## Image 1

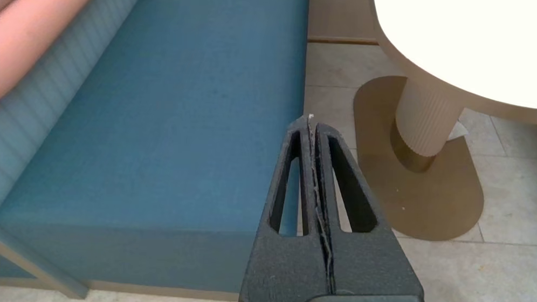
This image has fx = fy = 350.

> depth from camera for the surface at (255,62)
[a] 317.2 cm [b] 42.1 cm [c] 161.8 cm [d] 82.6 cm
d
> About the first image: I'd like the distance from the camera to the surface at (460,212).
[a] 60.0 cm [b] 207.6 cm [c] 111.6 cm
c
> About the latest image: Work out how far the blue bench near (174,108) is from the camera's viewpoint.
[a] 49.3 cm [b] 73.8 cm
b
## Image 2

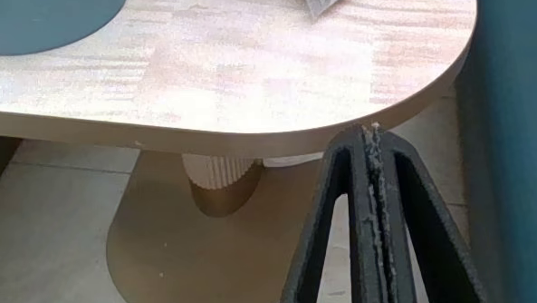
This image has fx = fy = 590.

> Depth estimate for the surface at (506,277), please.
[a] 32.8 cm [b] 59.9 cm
b
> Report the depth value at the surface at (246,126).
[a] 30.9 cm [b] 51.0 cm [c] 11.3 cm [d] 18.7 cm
a
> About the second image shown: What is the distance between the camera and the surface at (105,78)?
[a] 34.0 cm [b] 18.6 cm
a
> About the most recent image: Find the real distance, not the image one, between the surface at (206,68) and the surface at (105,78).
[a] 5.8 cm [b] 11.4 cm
a
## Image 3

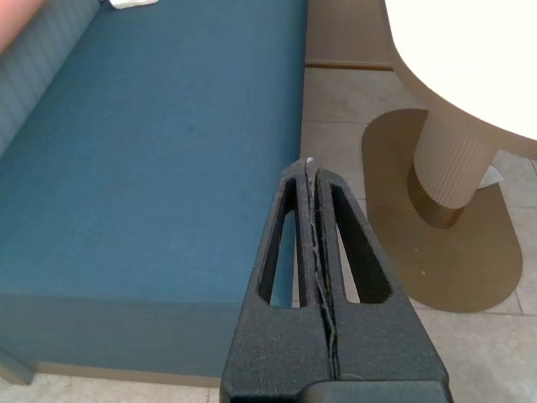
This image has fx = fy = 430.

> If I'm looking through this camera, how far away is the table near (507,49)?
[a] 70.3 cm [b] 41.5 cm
b
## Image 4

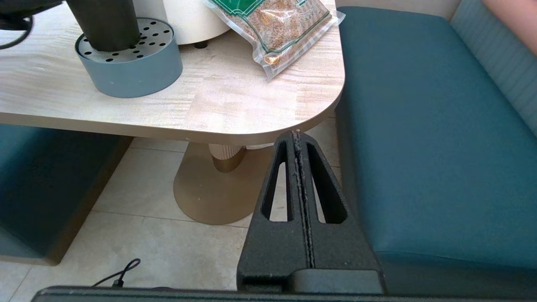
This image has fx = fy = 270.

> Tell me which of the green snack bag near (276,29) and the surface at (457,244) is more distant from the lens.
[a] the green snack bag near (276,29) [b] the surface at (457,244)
b
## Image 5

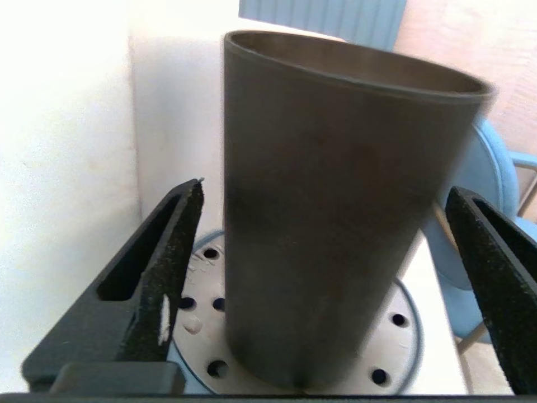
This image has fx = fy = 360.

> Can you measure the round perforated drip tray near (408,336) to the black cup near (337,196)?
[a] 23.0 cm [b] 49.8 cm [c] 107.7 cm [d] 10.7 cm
d
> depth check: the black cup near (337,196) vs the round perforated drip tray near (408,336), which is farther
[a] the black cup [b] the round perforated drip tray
b
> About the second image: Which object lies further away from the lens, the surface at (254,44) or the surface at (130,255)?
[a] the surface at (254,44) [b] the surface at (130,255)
b
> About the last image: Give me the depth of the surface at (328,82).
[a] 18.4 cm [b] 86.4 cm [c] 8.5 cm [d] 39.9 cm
c
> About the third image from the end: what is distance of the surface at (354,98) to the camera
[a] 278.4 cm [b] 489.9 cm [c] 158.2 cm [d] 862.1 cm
c
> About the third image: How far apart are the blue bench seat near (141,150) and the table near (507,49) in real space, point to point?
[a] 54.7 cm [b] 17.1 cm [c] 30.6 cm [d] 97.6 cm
a
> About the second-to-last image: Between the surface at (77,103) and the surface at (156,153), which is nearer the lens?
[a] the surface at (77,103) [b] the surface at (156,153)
a
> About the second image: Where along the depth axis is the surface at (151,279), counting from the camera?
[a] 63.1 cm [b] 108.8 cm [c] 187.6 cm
b
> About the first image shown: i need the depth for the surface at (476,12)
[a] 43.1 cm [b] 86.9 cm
a
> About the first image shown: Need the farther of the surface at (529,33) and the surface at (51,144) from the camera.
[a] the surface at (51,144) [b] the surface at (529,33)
a
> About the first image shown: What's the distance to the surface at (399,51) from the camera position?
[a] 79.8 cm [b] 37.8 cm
b
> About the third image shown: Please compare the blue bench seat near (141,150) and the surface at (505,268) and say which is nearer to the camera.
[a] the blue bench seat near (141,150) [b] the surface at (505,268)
a
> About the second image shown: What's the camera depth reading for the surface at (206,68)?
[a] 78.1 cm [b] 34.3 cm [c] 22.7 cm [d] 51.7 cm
b
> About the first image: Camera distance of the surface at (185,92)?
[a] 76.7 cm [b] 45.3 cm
a
